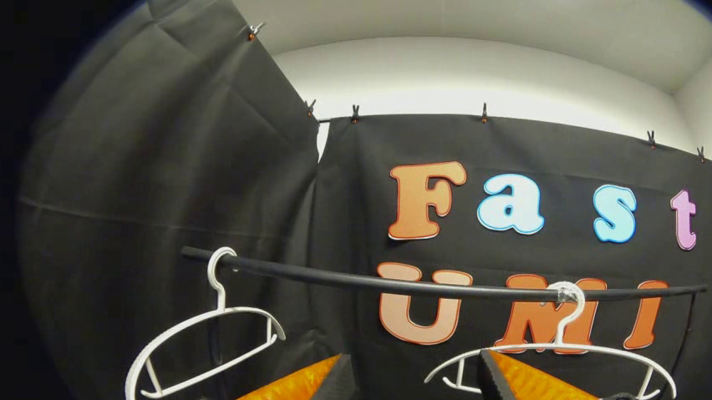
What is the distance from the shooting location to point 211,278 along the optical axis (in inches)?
11.55

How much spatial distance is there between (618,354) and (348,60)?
2.470 metres

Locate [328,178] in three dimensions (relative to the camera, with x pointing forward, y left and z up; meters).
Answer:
(1.271, 0.136, 0.118)

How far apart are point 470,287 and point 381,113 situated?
52.55 inches

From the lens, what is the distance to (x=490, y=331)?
74.7 cm

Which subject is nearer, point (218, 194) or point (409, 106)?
point (218, 194)

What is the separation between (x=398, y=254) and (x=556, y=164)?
777 millimetres

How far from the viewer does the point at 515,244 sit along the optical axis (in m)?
0.811

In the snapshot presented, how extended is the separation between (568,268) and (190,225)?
1.165 m

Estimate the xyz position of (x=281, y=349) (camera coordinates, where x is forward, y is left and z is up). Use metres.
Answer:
(0.873, 0.332, -0.640)

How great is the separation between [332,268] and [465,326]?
23.69 inches

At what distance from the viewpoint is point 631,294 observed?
209 millimetres

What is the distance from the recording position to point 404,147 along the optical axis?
118.5 cm

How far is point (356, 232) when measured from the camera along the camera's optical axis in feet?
3.709

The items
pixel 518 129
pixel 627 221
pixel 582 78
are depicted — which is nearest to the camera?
pixel 627 221

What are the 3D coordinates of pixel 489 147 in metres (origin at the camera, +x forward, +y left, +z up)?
(1.015, -0.549, 0.271)

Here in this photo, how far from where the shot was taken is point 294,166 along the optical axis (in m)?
1.120

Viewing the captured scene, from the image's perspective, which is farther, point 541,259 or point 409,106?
point 409,106

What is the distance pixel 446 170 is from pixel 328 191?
1.777ft

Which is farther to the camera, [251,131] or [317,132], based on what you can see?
[317,132]

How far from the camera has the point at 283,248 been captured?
38.42 inches

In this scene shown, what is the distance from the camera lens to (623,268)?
568mm

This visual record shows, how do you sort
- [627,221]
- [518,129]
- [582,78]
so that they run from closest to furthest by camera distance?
[627,221], [518,129], [582,78]
